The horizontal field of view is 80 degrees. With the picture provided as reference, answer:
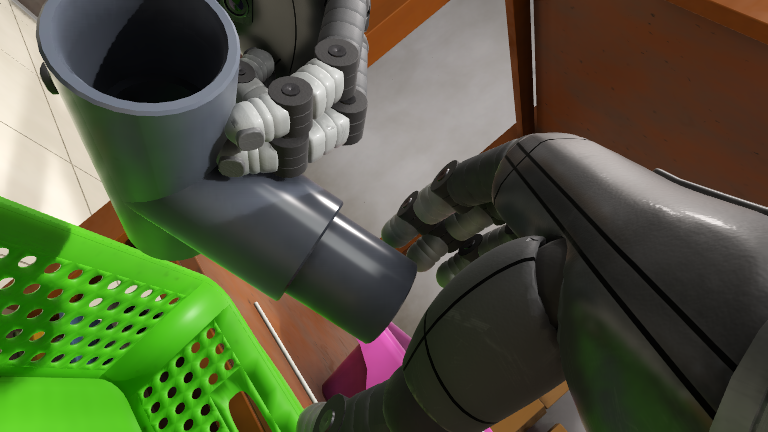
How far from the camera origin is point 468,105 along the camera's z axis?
8.967ft

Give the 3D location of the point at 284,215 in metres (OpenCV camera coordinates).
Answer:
(-0.029, 0.000, 0.134)

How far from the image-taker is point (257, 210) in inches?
5.22

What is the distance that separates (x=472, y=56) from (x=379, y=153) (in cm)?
86.0

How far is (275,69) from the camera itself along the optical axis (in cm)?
19.4

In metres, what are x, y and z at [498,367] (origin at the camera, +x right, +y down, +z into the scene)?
(0.019, 0.025, 0.076)

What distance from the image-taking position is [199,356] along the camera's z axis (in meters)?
0.342

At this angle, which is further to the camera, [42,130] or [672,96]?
[42,130]

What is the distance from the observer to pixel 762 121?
48.9 centimetres

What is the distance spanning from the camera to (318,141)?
135mm

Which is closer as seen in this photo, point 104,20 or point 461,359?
point 461,359

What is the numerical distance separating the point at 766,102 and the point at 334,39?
0.527 m

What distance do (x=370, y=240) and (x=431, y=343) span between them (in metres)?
0.067

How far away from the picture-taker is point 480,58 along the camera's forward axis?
286.1 cm

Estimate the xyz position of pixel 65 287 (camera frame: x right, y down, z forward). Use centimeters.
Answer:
(-17.7, 4.0, 25.6)

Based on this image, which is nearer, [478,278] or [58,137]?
[478,278]

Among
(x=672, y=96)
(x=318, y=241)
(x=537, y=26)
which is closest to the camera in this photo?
(x=318, y=241)

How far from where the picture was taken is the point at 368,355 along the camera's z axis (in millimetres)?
445

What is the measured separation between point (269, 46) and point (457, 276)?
0.149 m

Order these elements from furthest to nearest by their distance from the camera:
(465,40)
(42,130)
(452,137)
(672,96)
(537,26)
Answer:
(465,40) → (452,137) → (42,130) → (537,26) → (672,96)

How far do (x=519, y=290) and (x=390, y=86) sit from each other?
9.961 ft

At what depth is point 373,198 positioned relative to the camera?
2.651 m

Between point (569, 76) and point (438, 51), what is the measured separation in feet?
7.994
